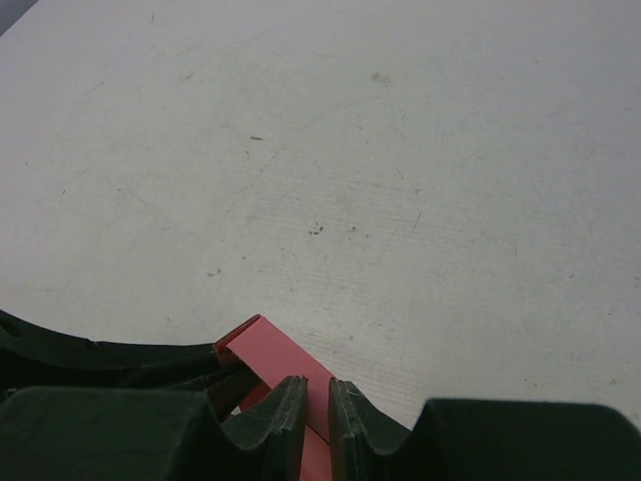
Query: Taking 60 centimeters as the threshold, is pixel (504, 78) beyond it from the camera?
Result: no
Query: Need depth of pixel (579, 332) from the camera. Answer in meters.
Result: 0.221
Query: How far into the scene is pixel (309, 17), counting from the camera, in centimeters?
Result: 38.5
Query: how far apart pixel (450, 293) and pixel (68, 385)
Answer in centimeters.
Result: 19.9
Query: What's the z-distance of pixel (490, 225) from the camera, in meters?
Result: 0.258
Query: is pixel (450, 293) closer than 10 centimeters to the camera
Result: no
